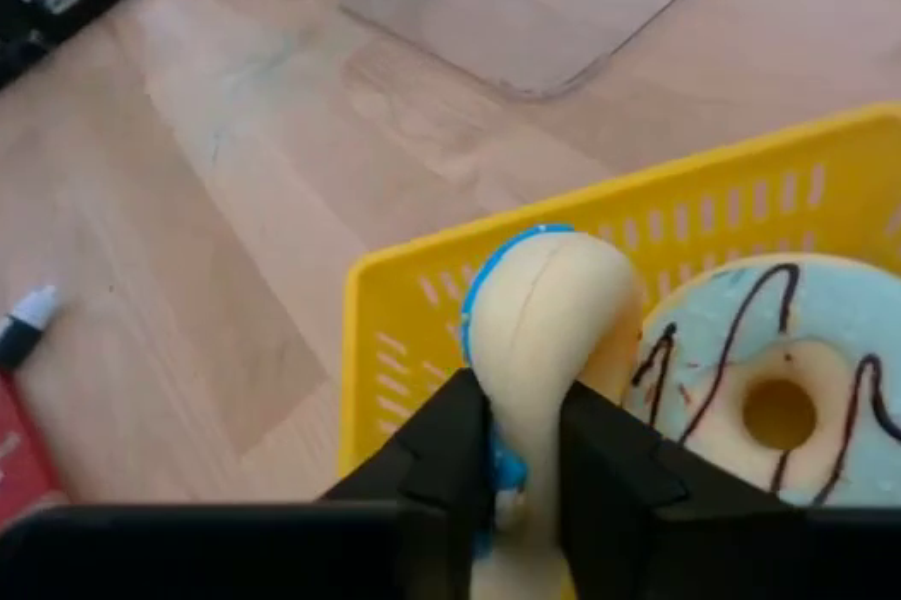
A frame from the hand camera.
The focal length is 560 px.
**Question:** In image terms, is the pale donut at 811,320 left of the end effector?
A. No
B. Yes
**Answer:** A

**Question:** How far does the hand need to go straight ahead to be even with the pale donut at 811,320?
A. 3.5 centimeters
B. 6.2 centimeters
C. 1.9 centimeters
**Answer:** C

